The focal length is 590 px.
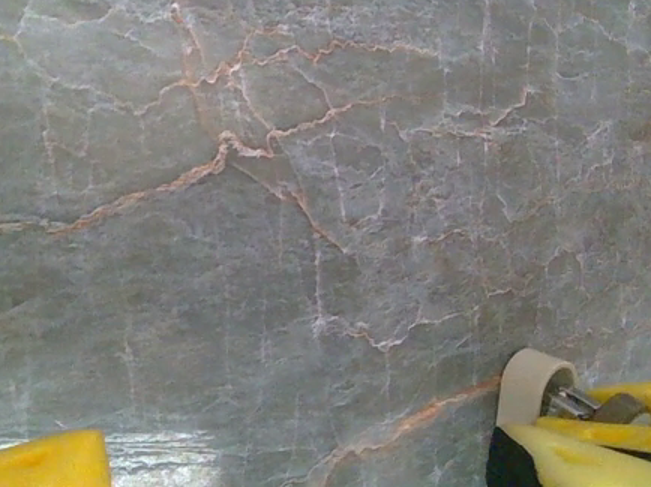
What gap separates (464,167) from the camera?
17.7 centimetres

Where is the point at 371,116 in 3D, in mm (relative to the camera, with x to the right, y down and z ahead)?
(12, -33, 153)

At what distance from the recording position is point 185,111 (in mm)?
123

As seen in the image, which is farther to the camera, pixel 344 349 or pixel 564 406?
pixel 564 406

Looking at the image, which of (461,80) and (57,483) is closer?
(57,483)

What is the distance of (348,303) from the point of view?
16.0 centimetres

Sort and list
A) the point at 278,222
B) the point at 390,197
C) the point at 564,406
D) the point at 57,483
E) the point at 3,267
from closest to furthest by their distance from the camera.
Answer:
the point at 57,483 → the point at 3,267 → the point at 278,222 → the point at 390,197 → the point at 564,406

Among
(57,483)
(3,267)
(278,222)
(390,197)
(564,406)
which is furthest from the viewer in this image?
(564,406)

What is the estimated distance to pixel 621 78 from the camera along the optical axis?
8.61 inches

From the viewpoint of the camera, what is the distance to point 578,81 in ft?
0.667

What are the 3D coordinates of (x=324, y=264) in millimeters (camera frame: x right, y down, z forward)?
(0, 5, 152)

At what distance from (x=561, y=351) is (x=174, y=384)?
0.156 metres

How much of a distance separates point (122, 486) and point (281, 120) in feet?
0.298

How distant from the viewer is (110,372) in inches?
4.85

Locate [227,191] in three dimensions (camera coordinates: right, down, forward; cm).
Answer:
(-2.2, -1.2, 13.2)

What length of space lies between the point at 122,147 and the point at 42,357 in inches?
1.77

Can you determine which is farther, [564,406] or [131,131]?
[564,406]

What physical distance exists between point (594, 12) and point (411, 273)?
0.113 m

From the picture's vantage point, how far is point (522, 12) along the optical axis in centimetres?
18.0

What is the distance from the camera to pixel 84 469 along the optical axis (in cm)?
8.4

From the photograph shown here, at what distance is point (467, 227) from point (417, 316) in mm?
32

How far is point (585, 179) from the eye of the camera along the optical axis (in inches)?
8.52

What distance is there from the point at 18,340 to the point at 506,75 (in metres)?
0.151
